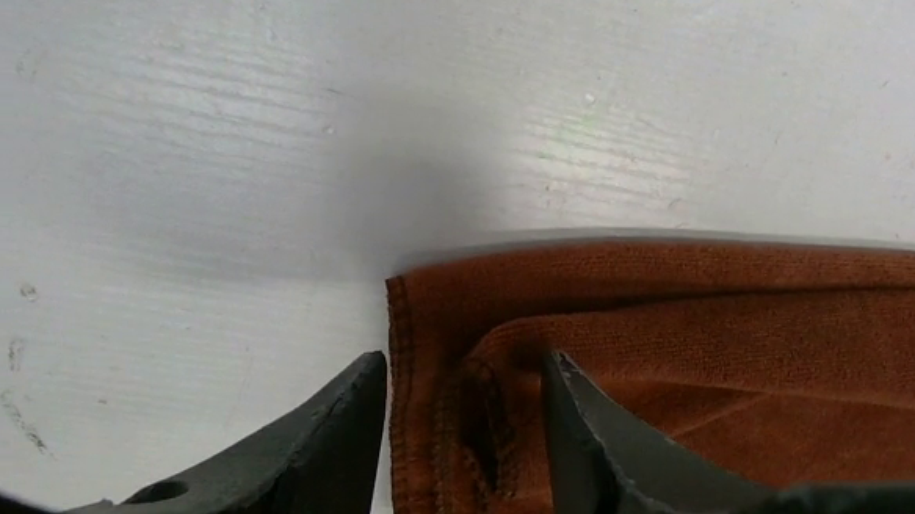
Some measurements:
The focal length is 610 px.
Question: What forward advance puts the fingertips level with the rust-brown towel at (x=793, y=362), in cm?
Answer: roughly 1.7 centimetres

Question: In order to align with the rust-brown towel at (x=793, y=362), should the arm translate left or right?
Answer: right

